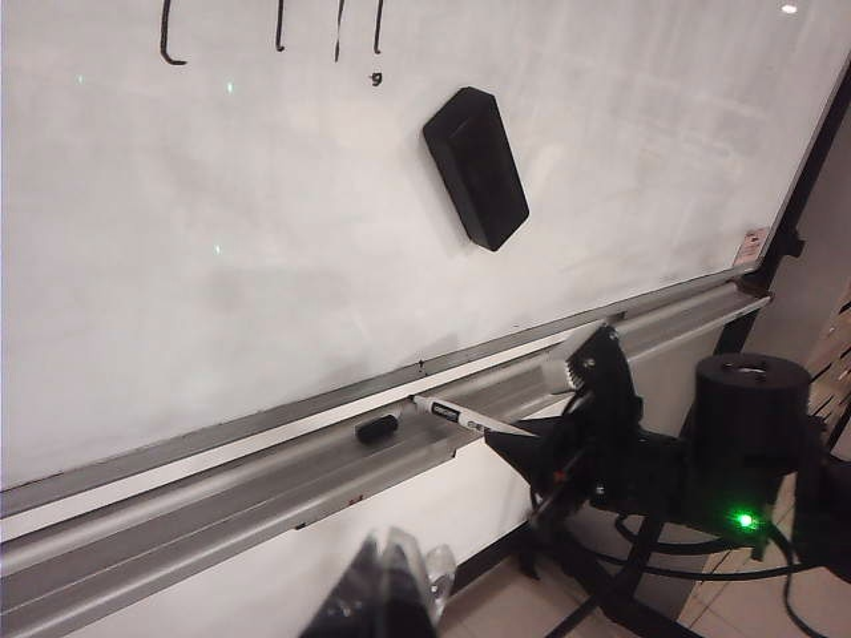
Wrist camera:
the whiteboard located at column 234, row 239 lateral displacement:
Left by 0.111 metres.
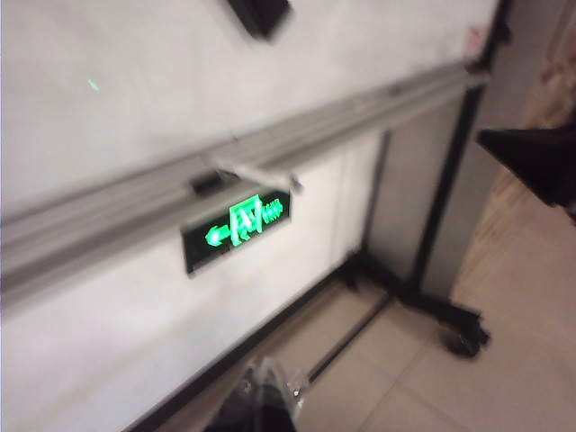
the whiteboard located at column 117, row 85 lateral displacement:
Left by 0.154 metres.
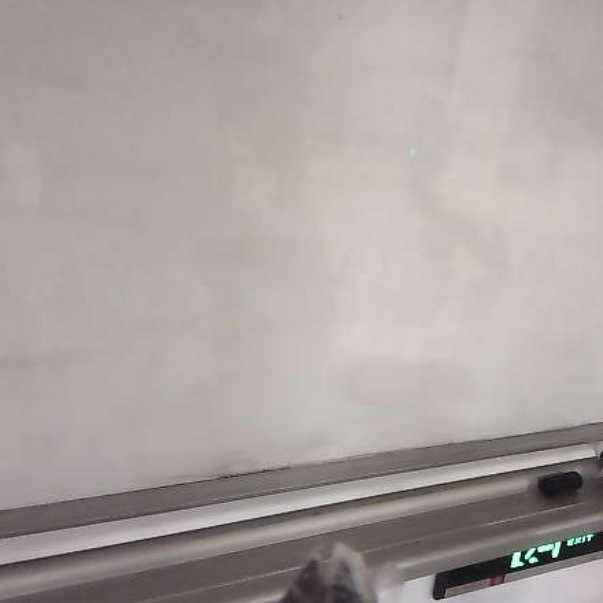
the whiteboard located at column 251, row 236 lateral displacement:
Left by 0.062 metres.
